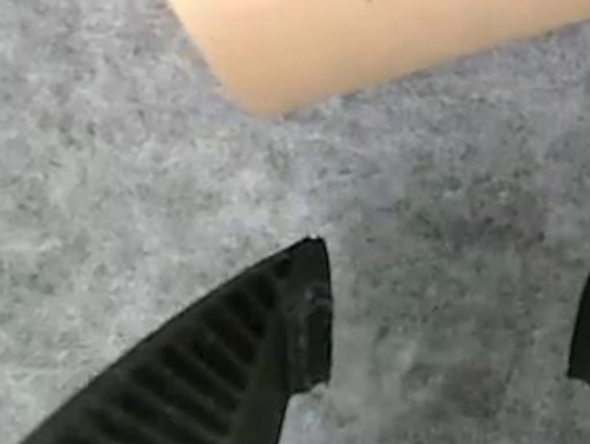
Comparing point (494, 19) and point (346, 237), the more distant object is point (346, 237).
In this photo, of point (302, 47) and point (178, 174), the one closer to the camera is point (302, 47).
Between point (293, 84) and point (519, 256), the one more in the foreground is point (293, 84).
The estimated distance from point (293, 84) to point (494, 19) is 0.023 m.
In camera coordinates, point (7, 1) has a depth of 0.146 m.
As the crow flies, point (346, 237) to point (302, 47) is 0.049 m.
